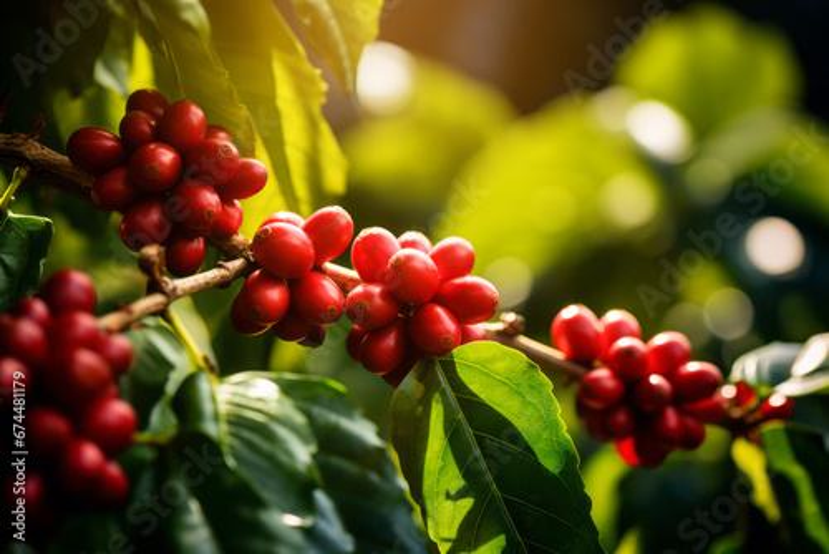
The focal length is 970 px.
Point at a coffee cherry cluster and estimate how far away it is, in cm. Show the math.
Location: (168, 178)
Endpoints: (83, 128), (237, 228)
Span in pixels = √((237 - 83)² + (228 - 128)²) = 184 px
True span ≈ 4.2 cm
Depth = focal length × true span / span in pixels = 970 × 4.2 / 184 = 22.1 cm
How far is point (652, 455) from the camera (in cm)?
27.8
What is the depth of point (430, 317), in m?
0.23
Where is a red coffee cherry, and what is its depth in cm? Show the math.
Location: (284, 251)
Endpoints: (256, 234), (312, 266)
Span in pixels = √((312 - 256)² + (266 - 234)²) = 64 px
True span ≈ 1.5 cm
Depth = focal length × true span / span in pixels = 970 × 1.5 / 64 = 22.7 cm
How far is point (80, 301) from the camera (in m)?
0.18
